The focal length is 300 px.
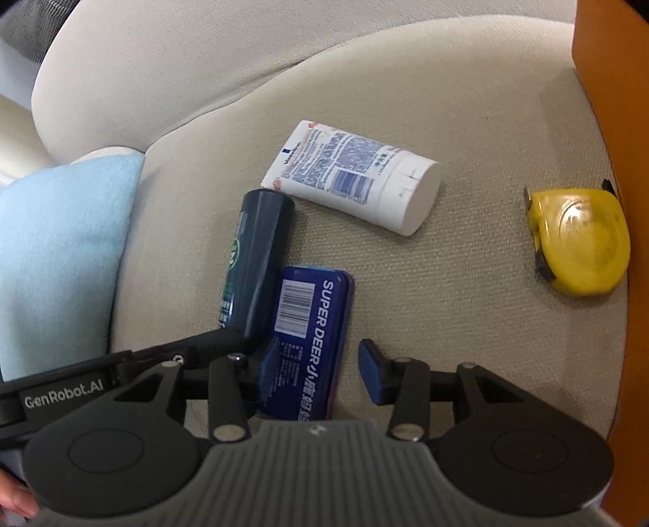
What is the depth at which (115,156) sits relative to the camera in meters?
0.255

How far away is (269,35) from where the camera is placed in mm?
246

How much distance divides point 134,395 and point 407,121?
7.90 inches

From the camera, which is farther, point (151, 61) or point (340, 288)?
point (151, 61)

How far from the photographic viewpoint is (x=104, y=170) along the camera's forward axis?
9.67 inches

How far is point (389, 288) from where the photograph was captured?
155mm

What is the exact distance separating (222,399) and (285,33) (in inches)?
13.07

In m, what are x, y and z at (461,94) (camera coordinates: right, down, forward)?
(0.092, -0.119, 0.161)

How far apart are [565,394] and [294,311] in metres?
0.145

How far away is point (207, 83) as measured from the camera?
29.8cm

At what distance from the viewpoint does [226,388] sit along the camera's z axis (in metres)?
0.076

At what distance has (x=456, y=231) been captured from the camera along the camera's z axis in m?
0.145

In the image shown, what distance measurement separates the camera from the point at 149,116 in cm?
34.0

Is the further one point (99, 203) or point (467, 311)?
point (99, 203)

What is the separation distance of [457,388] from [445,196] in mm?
106

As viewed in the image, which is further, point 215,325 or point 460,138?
point 215,325

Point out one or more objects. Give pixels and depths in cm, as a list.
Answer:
- beige sofa cushion (446,304): 14.0 cm
- flat blue tin (310,341): 14.7 cm

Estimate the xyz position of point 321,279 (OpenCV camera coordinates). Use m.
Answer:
(-0.001, 0.003, 0.153)
